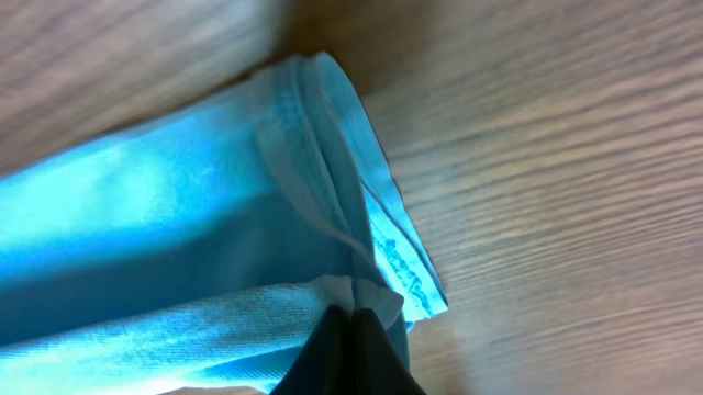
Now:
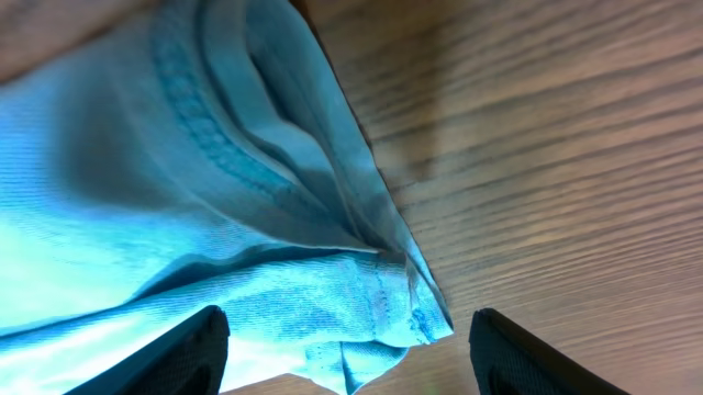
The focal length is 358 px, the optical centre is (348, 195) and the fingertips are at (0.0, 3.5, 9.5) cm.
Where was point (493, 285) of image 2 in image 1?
[479, 273]
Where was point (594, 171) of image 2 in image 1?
[540, 183]
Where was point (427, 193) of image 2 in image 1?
[426, 196]
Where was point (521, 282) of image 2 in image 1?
[500, 271]
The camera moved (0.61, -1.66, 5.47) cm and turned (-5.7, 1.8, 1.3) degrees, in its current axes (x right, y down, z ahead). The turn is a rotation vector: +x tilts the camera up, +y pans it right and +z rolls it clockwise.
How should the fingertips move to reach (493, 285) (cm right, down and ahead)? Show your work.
Same point in image 1: (479, 273)
Lens distortion: small
Without the rotation = (479, 273) rotated by (5.7, -1.8, -1.3) degrees = (466, 233)
Disparity in y = 233 - 285 = -52 px
Pixels from centre = 233 - 195 = 38 px
Depth = (focal length * move down - pixels from centre * move ahead) / disparity = (358 * (-1.66) - 38 * 5.47) / (-52) = (-594.28 - 207.86) / (-52) = -802.14 / (-52) = 15.4 cm
Right of the camera = (x - centre x) * depth / focal length = (493 - 348) * 15.4 / 358 = 6.2 cm
Down from the camera = (y - centre y) * depth / focal length = (285 - 195) * 15.4 / 358 = 3.9 cm
From the fingertips = (right, down, depth) - fingertips = (6.2, 3.9, 15.4) - (0.0, 3.5, 9.5) = (6.2, 0.4, 5.9) cm
Between the fingers? no
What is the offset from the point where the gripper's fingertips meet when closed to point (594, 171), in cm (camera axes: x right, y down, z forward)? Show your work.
Same point in image 1: (540, 183)
Lens distortion: small
Without the rotation = (540, 183) rotated by (5.7, -1.8, -1.3) degrees = (527, 143)
Disparity in x = 527 - 594 = -67 px
Pixels from centre = 527 - 348 = 179 px
Depth = (focal length * move right - pixels from centre * move ahead) / disparity = (358 * 0.61 - 179 * 5.47) / (-67) = (218.38 - 979.13) / (-67) = -760.75 / (-67) = 11.4 cm
Right of the camera = (x - centre x) * depth / focal length = (594 - 348) * 11.4 / 358 = 7.8 cm
Down from the camera = (y - centre y) * depth / focal length = (171 - 195) * 11.4 / 358 = -0.8 cm
From the fingertips = (right, down, depth) - fingertips = (7.8, -0.8, 11.4) - (0.0, 3.5, 9.5) = (7.8, -4.3, 1.9) cm
Between the fingers? no
